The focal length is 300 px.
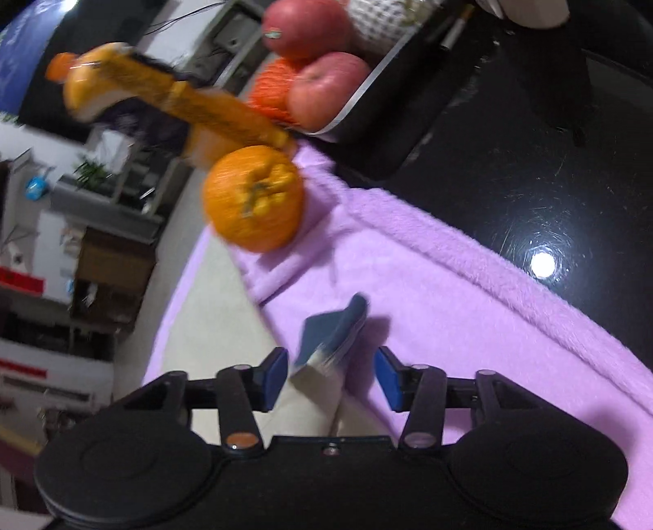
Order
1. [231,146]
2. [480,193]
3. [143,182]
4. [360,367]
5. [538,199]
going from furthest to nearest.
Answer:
[143,182] → [231,146] → [360,367] → [480,193] → [538,199]

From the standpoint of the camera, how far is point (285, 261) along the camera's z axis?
0.843 ft

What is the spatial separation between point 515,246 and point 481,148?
73 millimetres

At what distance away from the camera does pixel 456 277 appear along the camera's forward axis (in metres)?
0.17

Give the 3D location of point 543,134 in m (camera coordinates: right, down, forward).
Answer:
(0.132, -0.093, 0.140)

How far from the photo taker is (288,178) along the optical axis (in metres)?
0.20

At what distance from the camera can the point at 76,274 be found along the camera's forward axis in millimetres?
1620

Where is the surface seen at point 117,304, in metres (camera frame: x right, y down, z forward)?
(-1.720, 0.179, 1.979)

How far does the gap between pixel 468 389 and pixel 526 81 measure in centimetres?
21.3

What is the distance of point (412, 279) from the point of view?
7.29 inches

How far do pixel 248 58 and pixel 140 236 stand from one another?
4.964 ft

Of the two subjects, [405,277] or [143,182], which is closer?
[405,277]

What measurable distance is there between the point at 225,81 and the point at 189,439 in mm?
2090

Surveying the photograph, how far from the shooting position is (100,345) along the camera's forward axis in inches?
131.18

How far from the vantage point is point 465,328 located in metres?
0.15

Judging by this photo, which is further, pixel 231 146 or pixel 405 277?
pixel 231 146

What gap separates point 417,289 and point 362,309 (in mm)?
46

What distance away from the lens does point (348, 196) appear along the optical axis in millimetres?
219

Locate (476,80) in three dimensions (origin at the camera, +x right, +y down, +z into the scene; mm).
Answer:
(112, -157, 178)

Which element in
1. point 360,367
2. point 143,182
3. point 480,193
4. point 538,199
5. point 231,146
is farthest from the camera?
point 143,182

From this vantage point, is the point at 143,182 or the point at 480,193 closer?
the point at 480,193

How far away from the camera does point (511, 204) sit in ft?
0.49

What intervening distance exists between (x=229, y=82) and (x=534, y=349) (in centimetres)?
228.2
